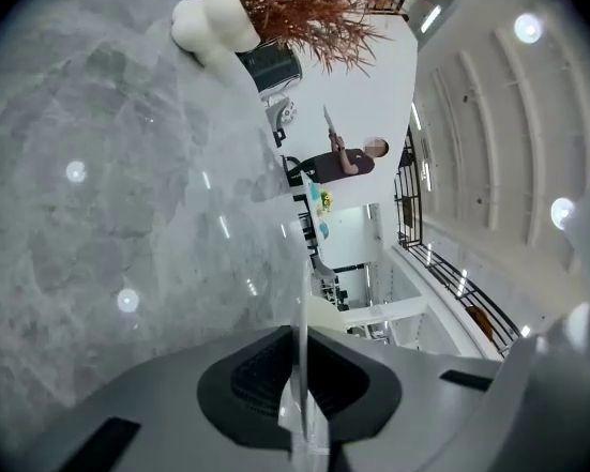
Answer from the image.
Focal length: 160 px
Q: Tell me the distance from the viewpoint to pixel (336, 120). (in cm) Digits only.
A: 248.8
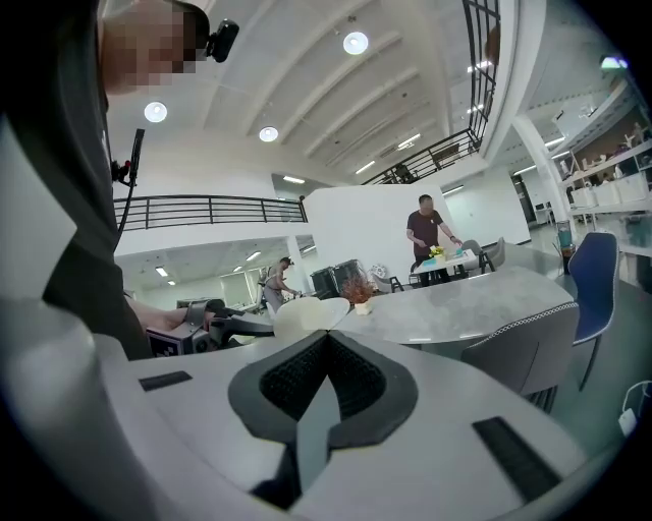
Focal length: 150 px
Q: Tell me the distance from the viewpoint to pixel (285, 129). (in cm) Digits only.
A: 470.6
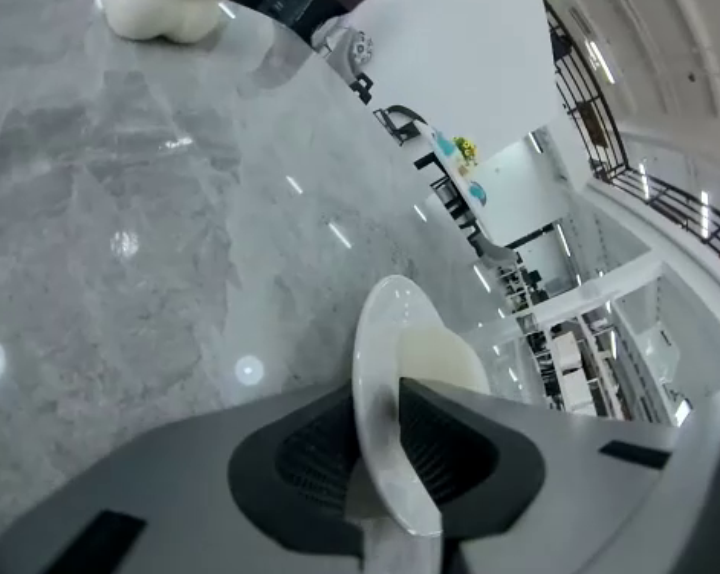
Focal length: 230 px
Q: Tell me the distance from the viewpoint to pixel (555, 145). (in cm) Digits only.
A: 277.2
